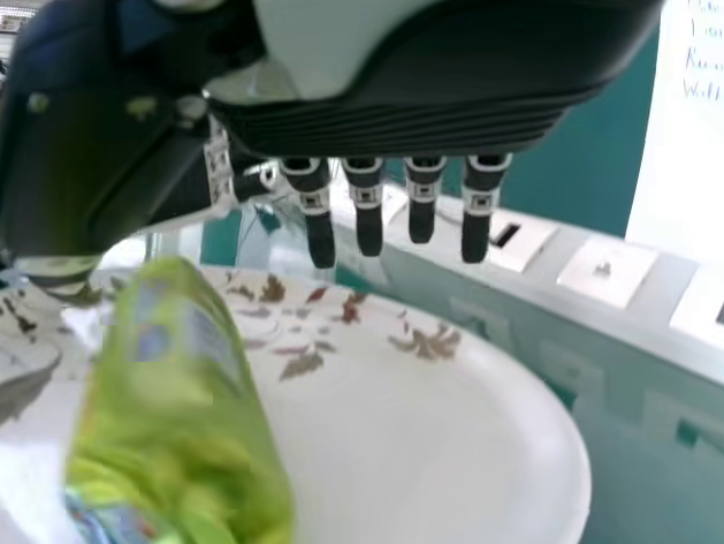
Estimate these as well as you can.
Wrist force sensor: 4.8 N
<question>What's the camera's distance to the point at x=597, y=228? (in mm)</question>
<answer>415 millimeters from the camera.</answer>
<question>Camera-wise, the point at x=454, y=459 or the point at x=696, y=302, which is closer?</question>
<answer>The point at x=454, y=459, I think.</answer>
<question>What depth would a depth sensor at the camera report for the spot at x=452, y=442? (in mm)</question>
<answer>169 millimeters.</answer>
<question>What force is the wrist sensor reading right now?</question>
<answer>4.8 N</answer>
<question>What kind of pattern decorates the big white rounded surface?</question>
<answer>Brown and reddish leaves</answer>
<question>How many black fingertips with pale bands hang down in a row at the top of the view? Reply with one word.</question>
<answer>Four</answer>
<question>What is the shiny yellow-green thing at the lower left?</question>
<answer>It looks like a crinkly plastic packet or bag.</answer>
